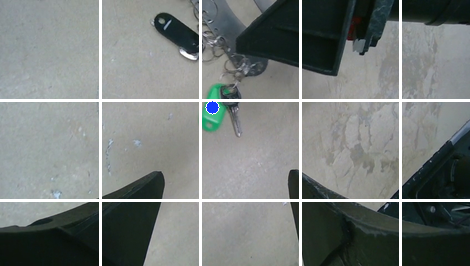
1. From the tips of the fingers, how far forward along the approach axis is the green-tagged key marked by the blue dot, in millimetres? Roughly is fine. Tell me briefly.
94 mm forward.
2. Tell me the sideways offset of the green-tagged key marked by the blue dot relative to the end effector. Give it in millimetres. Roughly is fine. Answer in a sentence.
My estimate is 17 mm left.
